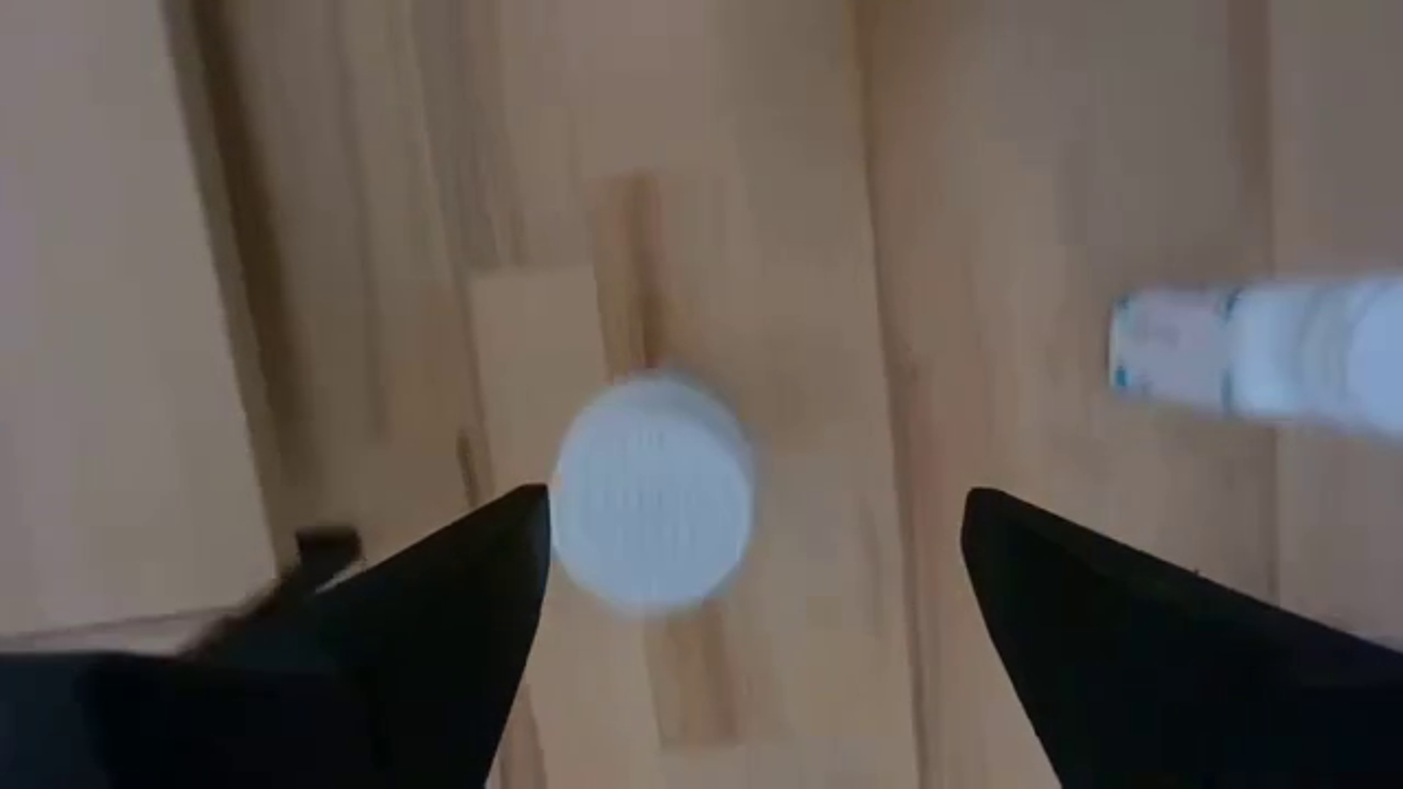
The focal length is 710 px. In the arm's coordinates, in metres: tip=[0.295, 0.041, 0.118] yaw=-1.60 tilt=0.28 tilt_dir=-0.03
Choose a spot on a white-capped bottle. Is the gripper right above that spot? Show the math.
White-capped bottle: pixel (652, 487)
Where the gripper would land: (756, 481)
Gap right in the image ≈ -0.021 m
Gap up in the image ≈ -0.002 m
Image right, in the arm's axes = (cos(yaw), sin(yaw)) = (cos(-1.60), sin(-1.60)) = (-0.029, -1.000)
Image up, in the arm's axes = (-sin(yaw), cos(yaw)) = (1.000, -0.029)
Move = gap right × image right + gap up × image up = -0.021 × (-0.029, -1.000) + (-0.002) × (1.000, -0.029) = (-0.001, 0.021) m
Goal = tip + move = (0.295, 0.041) + (-0.001, 0.021) = (0.294, 0.062) m
Distance to move = √((-0.001)² + 0.021²) = 0.021 m
Lined up (within 0.02 m)? 0.021 ≥ 0.02, so no
